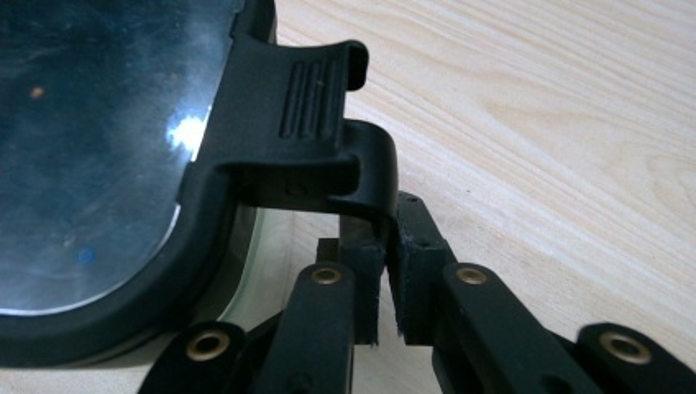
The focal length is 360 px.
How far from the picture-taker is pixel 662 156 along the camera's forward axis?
0.164 meters

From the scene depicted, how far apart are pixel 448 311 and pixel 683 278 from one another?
13.8cm

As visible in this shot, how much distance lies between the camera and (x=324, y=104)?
6.7 centimetres

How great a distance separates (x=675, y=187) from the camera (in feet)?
0.518

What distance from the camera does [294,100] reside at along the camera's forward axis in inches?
2.65

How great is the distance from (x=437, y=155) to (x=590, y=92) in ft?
0.293

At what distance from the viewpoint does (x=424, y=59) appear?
0.585 ft

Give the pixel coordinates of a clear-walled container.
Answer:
[107, 164]

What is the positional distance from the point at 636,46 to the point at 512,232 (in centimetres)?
13.6

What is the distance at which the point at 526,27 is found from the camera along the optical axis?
0.191 meters

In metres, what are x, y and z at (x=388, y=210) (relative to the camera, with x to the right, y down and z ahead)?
(0.009, 0.003, 0.073)

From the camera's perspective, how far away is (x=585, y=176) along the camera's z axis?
0.518ft

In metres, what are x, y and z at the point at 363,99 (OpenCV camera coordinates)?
(0.008, -0.046, 0.167)

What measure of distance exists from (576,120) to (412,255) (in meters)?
0.143

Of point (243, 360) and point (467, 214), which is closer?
point (243, 360)

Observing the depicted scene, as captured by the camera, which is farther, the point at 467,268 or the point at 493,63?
the point at 493,63

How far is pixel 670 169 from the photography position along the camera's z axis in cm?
16.1
